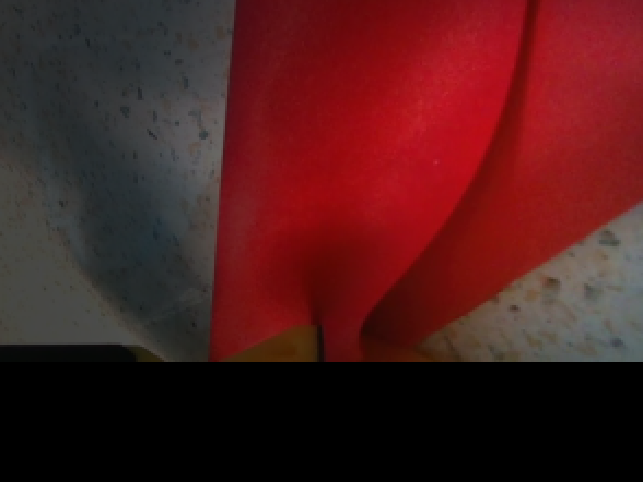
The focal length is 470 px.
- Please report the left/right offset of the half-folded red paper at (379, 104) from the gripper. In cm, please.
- It comes to 0.7 cm right.
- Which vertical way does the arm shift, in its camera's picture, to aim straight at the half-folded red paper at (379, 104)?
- Up, toward the half-folded red paper at (379, 104).
